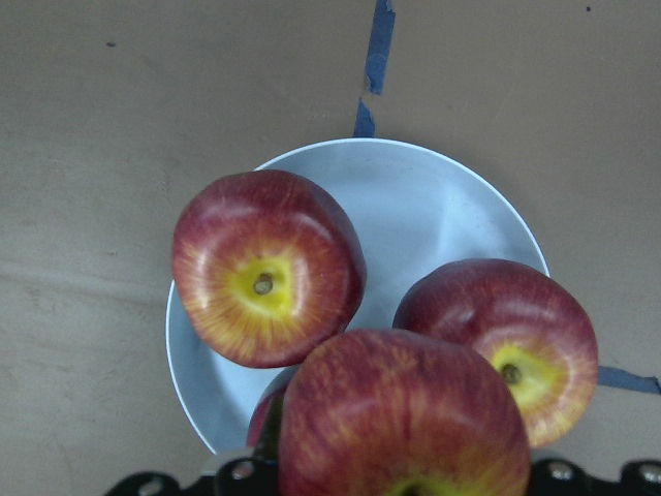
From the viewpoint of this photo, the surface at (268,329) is 0.172 m away.
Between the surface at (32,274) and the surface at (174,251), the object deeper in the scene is the surface at (32,274).
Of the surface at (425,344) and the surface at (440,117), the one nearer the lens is the surface at (425,344).
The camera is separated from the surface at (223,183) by 0.178 m.
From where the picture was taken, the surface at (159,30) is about 0.228 m away.
